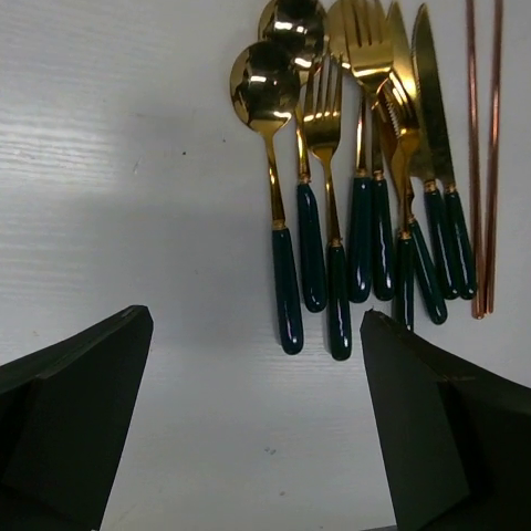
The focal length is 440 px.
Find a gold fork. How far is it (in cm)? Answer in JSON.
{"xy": [322, 110], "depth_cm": 25.0}
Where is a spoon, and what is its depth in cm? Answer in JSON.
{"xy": [263, 74], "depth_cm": 22.6}
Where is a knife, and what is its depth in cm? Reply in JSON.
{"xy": [423, 43], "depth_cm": 26.2}
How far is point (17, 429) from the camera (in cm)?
7.3
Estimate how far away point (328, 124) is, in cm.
25.4
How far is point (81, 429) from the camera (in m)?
0.098
